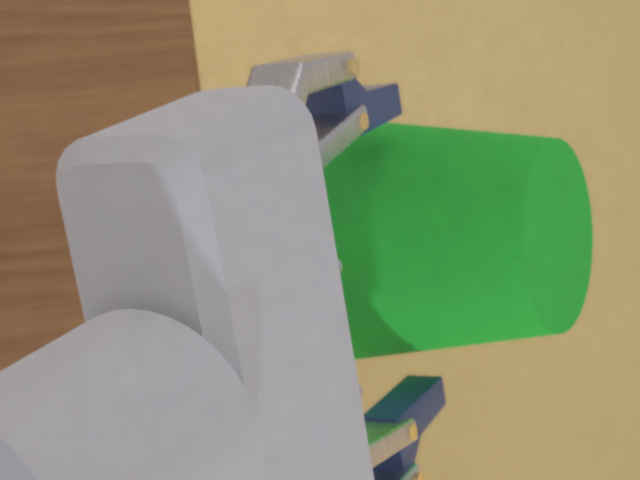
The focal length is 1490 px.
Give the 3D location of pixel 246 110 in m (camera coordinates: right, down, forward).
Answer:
(-0.017, -0.030, 0.340)

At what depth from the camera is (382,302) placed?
424 mm

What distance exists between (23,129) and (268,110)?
0.701ft

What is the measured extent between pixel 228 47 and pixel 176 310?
98.4cm

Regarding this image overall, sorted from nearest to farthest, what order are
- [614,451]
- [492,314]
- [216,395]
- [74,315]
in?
[216,395] → [492,314] → [74,315] → [614,451]

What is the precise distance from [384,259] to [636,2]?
3.266 ft

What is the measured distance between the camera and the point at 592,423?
1.264 meters

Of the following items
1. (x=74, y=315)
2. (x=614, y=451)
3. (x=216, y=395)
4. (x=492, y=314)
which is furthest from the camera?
(x=614, y=451)

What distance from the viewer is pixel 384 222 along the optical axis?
41.9cm

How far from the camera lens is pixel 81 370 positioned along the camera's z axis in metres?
0.295

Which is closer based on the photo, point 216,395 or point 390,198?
point 216,395

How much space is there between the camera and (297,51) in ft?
4.255

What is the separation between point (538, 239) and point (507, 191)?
0.017 m

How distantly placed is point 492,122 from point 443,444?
11.26 inches

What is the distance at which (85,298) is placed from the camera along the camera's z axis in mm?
335

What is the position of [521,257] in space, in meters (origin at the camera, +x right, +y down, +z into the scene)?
(0.055, 0.005, 0.404)

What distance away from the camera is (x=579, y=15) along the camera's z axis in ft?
4.400

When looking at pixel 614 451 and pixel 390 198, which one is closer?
pixel 390 198

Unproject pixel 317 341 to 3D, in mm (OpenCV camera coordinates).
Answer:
(-1, 24, 356)

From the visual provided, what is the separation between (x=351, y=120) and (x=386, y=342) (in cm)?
7.6

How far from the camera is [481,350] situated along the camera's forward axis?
49.77 inches

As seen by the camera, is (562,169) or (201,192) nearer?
(201,192)

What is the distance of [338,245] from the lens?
1.391 feet
